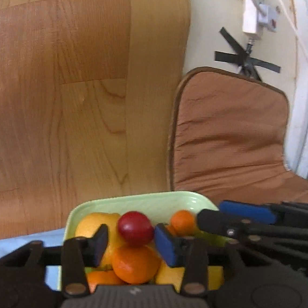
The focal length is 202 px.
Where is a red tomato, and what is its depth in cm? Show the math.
Position in the image: (135, 228)
Edge pixels: (126, 212), (144, 244)
Apparent span = √((144 - 126)² + (244 - 212)²) = 37 px
Real span ≈ 2.8 cm
Distance = focal length × real span / apparent span = 202 × 2.8 / 37 = 15.3 cm
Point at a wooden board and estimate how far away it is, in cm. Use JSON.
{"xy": [35, 118], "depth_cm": 22.8}
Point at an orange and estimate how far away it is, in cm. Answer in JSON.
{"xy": [135, 264], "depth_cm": 14.7}
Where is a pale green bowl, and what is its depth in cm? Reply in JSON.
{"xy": [156, 204], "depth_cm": 25.3}
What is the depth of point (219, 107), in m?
0.305
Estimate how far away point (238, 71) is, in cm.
29.9
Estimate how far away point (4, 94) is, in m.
0.192
